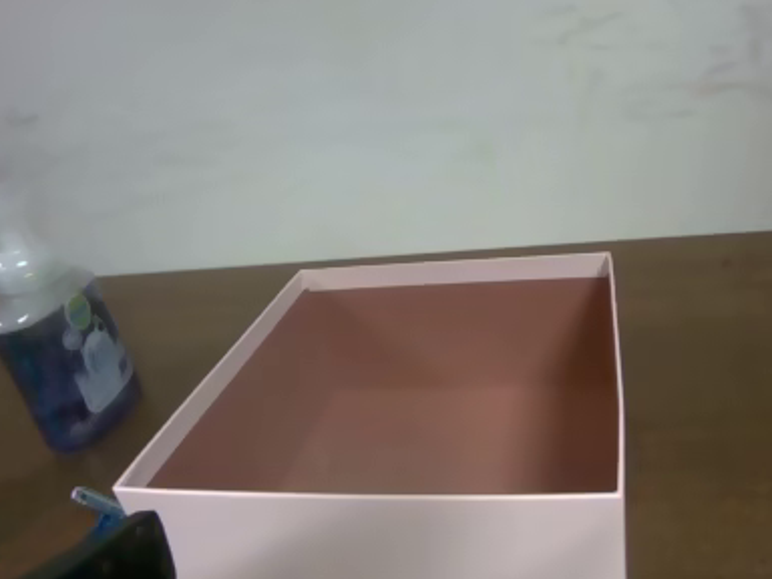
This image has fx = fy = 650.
Question: If you had to nudge the blue soap bottle located at (49, 326) out of the gripper's reach, which direction, right or left, in the camera frame would you nudge it?
Answer: Left

Question: Which way, left or right, should a helper shove the blue soap bottle located at (49, 326), as seen by the camera, so the gap between it and the gripper grows?
Answer: Left

